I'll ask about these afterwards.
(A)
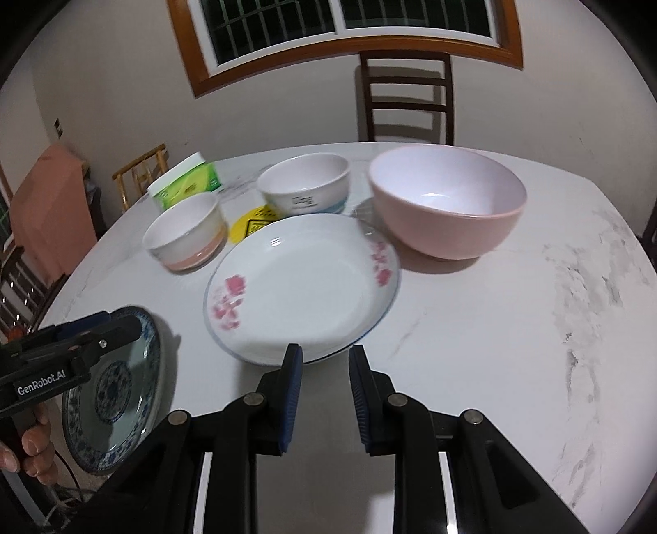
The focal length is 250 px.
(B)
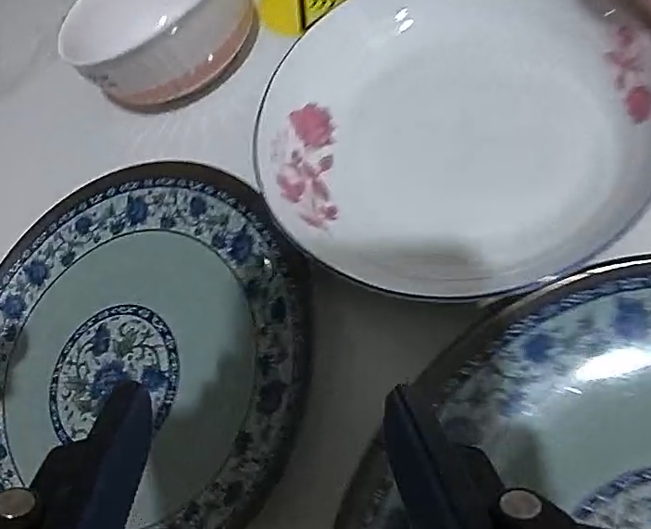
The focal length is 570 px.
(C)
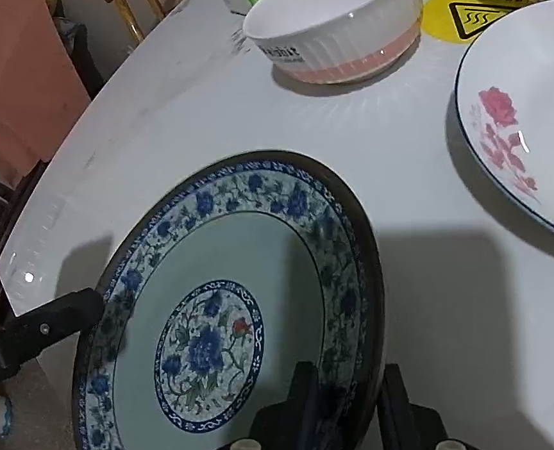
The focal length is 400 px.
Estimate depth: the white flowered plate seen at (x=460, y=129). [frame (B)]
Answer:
Somewhere near 23.2 centimetres.
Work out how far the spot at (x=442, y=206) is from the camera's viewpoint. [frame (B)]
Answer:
The depth is 22.0 centimetres.
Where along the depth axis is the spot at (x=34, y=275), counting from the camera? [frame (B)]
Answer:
Estimated at 27.0 centimetres.
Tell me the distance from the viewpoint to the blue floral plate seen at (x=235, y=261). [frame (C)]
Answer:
Maybe 19.4 centimetres.
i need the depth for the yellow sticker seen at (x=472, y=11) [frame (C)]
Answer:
22.8 centimetres from the camera.
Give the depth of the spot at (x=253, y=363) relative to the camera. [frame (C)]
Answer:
Close to 16.2 centimetres.
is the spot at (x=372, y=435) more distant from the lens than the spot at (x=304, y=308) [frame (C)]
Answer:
no
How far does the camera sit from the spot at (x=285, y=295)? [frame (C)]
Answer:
It's roughly 16.7 centimetres from the lens.
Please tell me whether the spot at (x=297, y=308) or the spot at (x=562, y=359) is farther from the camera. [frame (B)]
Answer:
The spot at (x=297, y=308) is deeper.
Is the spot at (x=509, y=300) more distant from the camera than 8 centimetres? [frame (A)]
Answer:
yes
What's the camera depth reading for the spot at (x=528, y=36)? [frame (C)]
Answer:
Depth: 16.2 centimetres.
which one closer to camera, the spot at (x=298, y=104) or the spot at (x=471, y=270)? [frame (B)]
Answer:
Looks like the spot at (x=471, y=270).
